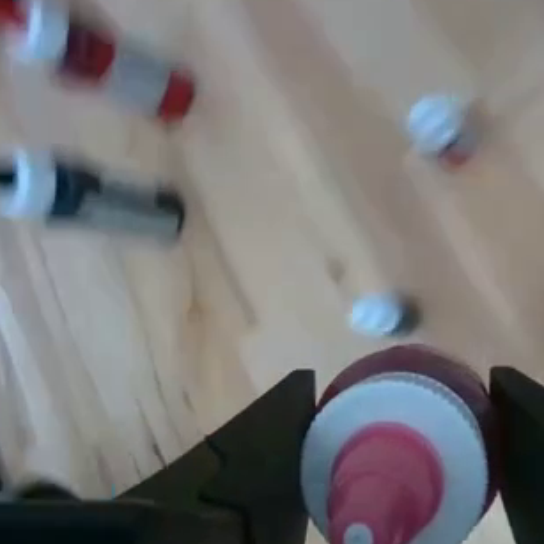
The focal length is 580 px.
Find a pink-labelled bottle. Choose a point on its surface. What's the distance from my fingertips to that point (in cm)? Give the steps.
Where the fingertips would meet: at (410, 398), depth: about 11.0 cm
Pink-labelled bottle: at (98, 62), depth: about 27.9 cm
Forward = object depth - fingertip depth = 27.9 - 11.0 = 16.9 cm
Right of the fingertips: about -13.7 cm
Down from the fingertips: about -13.4 cm
Straight-line distance = sqrt(forward^2 + right^2 + down^2) = sqrt(16.9^2 + (-13.7)^2 + (-13.4)^2) = 25.6 cm
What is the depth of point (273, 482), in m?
0.07
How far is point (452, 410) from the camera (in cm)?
8.0
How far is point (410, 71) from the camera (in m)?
0.27
